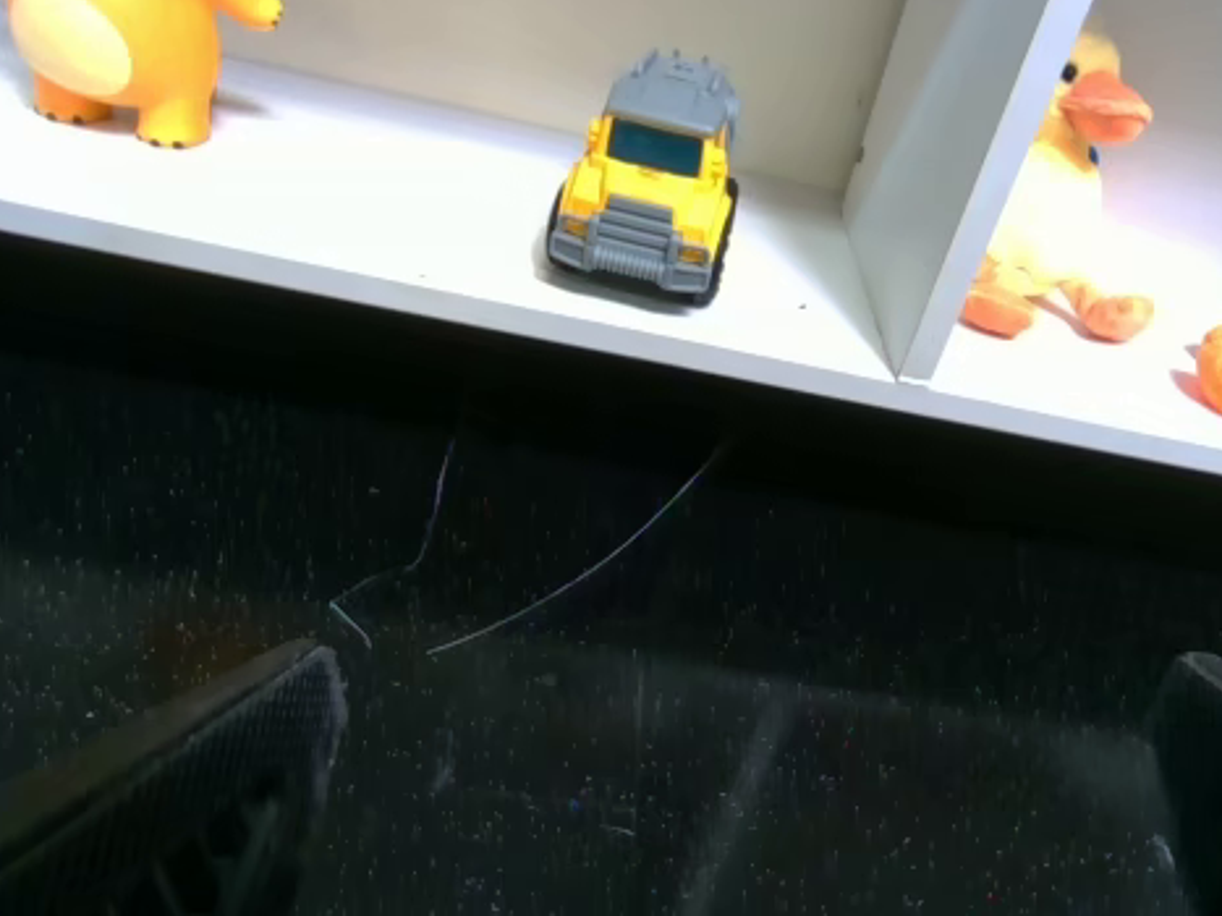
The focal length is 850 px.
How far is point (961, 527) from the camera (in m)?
0.398
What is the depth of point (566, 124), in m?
0.443
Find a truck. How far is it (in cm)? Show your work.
Position in the image: (647, 197)
Edges: (626, 281), (687, 61)
Size in the image = √((687 - 626)² + (281 - 61)²) = 228 px
Physical size ≈ 7.7 cm
Distance = focal length · physical size / size in the image = 850 · 7.7 / 228 = 28.7 cm
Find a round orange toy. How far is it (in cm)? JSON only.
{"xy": [119, 37], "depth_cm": 29.3}
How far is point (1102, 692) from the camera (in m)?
0.331
